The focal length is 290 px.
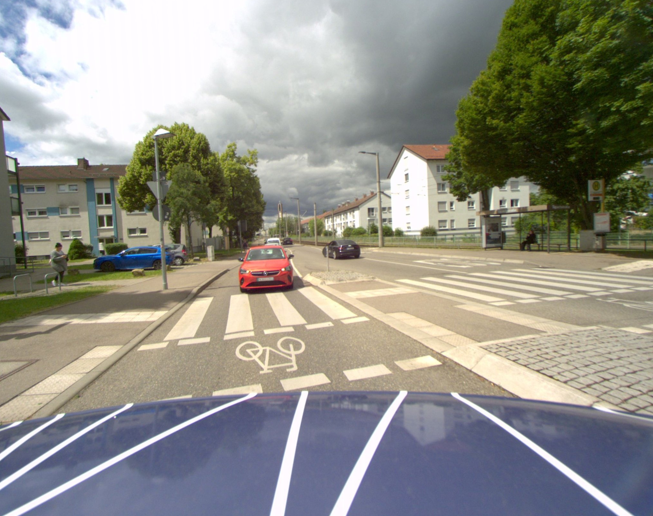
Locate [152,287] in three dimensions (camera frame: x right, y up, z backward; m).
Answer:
(-6.69, -1.12, -10.78)

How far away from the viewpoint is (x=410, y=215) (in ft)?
161

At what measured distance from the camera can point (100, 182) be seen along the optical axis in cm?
3118

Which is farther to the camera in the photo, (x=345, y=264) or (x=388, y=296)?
(x=345, y=264)

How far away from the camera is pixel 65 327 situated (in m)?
5.68

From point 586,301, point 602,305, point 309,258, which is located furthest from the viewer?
point 309,258

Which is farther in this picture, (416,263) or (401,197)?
(401,197)

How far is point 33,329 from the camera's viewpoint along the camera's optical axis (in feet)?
18.0

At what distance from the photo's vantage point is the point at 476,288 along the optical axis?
8974 mm

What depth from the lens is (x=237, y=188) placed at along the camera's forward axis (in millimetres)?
43946

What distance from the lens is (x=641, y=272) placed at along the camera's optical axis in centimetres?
1029

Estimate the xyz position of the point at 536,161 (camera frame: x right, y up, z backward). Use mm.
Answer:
(10370, 4801, -15172)

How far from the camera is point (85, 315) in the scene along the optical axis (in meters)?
6.60

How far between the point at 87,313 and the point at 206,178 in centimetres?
2030

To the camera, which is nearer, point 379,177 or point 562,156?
point 562,156

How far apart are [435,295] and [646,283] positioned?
600cm

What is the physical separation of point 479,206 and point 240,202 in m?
36.9

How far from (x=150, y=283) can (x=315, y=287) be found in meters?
7.57

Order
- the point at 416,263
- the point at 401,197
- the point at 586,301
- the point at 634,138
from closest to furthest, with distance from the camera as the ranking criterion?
the point at 586,301, the point at 634,138, the point at 416,263, the point at 401,197

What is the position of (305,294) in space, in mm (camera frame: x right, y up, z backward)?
(-678, -1076, -8747)

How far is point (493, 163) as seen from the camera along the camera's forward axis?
17253 mm

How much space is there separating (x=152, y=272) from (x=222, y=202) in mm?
15277

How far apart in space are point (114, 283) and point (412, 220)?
43.9 metres
